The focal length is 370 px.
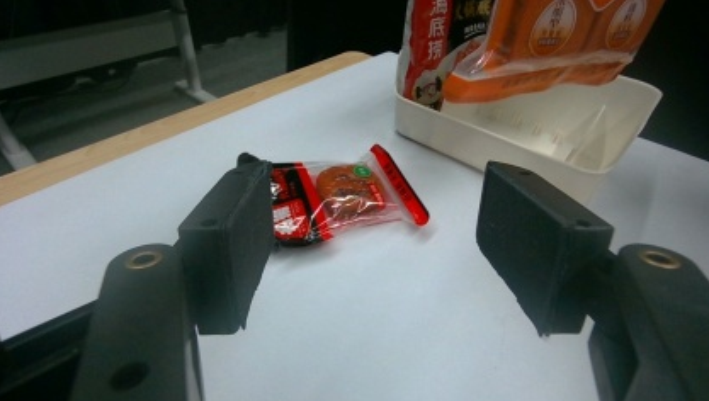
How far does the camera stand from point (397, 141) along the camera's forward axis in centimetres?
42.3

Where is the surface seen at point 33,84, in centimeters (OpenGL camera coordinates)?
(-141.9, 51.5, -161.8)

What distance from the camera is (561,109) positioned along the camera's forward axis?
42.0 centimetres

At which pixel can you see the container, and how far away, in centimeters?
(538,124), 44.3 centimeters

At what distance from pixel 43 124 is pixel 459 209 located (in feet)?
6.073

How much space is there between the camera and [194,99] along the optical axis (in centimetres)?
175.4

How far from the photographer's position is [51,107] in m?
1.626

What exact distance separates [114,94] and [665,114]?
2.050 meters

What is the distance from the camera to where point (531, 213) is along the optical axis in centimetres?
8.0

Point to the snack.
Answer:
(340,194)

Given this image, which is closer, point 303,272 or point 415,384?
point 415,384

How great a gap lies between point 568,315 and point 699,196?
0.450 m

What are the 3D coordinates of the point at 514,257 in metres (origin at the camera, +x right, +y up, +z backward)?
(0.038, -0.014, -0.088)

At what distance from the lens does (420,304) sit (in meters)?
0.263

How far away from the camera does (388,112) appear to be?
47.5cm

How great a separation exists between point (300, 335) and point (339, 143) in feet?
0.757

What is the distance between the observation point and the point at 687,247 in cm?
32.9

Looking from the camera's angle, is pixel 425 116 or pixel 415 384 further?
pixel 425 116
